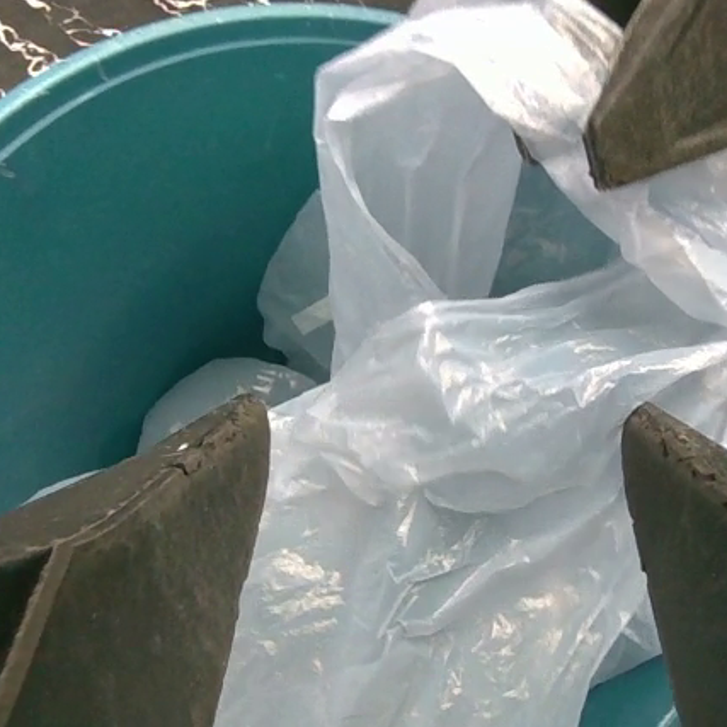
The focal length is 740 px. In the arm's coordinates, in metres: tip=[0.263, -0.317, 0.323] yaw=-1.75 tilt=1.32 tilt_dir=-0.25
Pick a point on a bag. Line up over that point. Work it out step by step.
Bag: pixel (513, 406)
Spot straight below the gripper: (440, 418)
Gap right in the picture: about 0.014 m
Gap up in the picture: about 0.002 m
Picture right, in the arm's axes = (cos(yaw), sin(yaw)) = (cos(-1.75), sin(-1.75)) = (-0.178, -0.984)
Picture up, in the arm's axes = (-sin(yaw), cos(yaw)) = (0.984, -0.178)
Move = gap right * picture right + gap up * picture up = 0.014 * (-0.178, -0.984) + 0.002 * (0.984, -0.178) = (-0.001, -0.014) m
Target = tip + move = (0.263, -0.317) + (-0.001, -0.014) = (0.262, -0.331) m
Length of the move = sqrt((-0.001)^2 + (-0.014)^2) = 0.014 m
Lined up before moving (within 0.02 m)? 0.014 < 0.02, so yes
